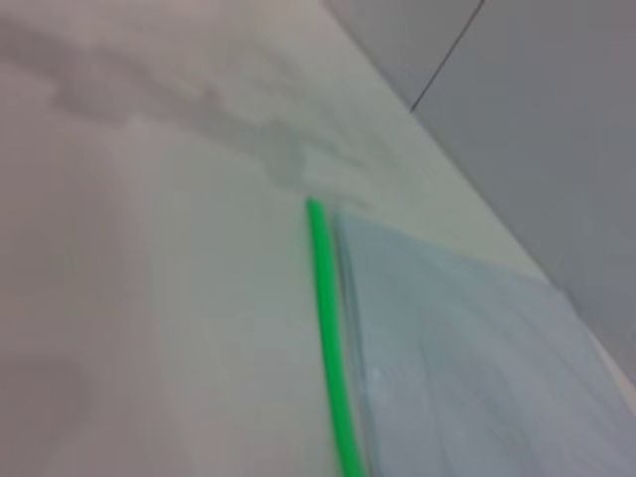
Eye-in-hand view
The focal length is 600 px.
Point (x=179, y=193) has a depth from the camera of 12.7 inches.
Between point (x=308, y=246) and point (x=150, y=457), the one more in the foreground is point (x=150, y=457).
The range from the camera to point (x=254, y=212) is 13.5 inches.
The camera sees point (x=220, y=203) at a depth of 13.1 inches.
